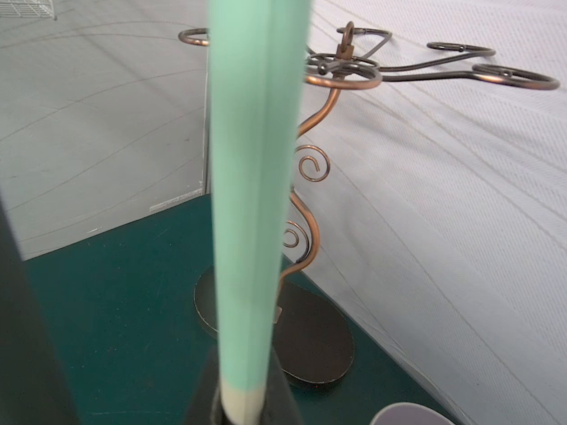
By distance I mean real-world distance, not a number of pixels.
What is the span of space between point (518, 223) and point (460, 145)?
0.082m

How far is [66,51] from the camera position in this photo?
1.146 feet

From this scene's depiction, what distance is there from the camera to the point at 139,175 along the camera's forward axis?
1.683 ft

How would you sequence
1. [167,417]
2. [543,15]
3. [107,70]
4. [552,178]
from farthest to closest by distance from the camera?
[107,70]
[167,417]
[552,178]
[543,15]

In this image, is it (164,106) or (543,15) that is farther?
(164,106)

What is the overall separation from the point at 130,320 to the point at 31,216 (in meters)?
0.221

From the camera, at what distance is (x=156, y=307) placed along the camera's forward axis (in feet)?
1.348

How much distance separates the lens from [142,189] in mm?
530

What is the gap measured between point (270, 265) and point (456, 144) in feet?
1.058

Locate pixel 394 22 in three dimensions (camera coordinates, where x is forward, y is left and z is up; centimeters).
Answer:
(32.3, -11.2, 18.4)

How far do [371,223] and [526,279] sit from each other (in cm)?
15.1

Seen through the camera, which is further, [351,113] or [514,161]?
[351,113]

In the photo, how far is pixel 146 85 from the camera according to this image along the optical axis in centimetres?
44.7

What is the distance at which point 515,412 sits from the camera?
14.91 inches

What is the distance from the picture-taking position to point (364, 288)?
1.499ft

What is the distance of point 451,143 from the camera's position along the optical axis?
1.081 feet

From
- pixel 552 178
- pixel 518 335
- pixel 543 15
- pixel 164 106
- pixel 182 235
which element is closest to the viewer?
pixel 543 15

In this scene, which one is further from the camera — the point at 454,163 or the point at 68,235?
the point at 68,235

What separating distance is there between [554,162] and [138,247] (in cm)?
51.2

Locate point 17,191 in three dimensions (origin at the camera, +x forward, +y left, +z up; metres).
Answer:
(0.381, 0.382, 0.028)

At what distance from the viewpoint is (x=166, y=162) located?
1.780 feet

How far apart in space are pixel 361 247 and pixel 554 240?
0.612 feet

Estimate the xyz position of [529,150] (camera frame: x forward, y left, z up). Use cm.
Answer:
(29.4, -20.7, 5.1)
